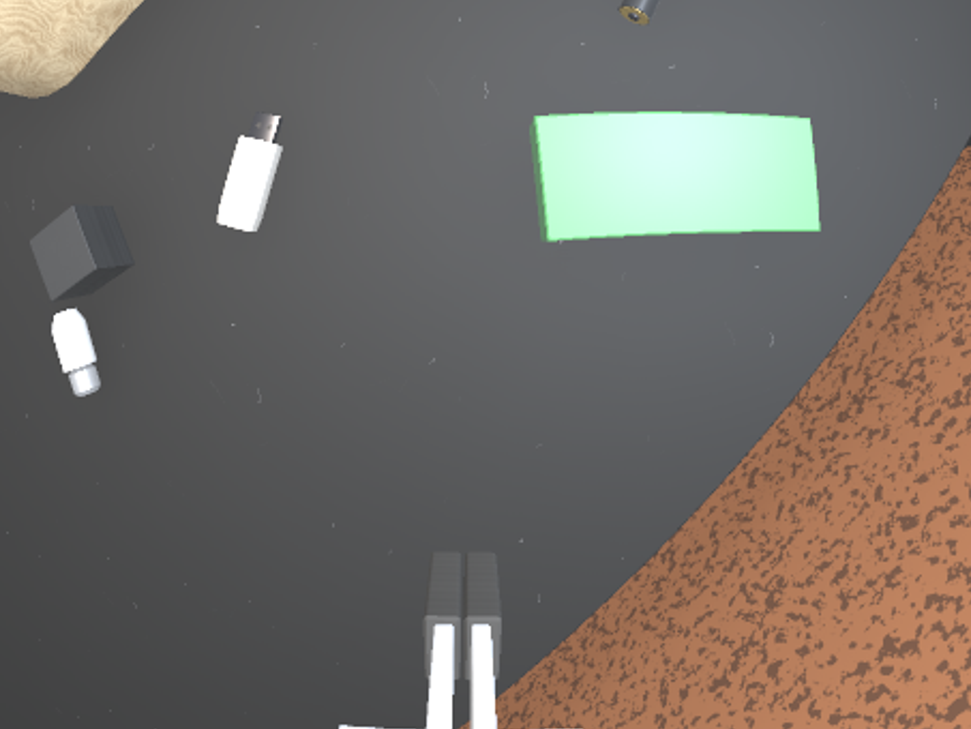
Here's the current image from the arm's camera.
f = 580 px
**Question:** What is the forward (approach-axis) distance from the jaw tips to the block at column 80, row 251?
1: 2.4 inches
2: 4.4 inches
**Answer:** 2

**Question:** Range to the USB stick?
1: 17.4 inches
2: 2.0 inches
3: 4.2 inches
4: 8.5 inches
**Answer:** 4

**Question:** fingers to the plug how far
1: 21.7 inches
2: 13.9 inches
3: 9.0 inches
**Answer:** 3

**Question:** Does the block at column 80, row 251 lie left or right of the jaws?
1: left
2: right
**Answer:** 1

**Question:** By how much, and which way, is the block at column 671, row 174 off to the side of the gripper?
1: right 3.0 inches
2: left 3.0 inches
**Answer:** 1

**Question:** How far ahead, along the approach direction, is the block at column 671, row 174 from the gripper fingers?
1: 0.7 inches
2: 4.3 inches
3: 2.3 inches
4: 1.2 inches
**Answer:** 2

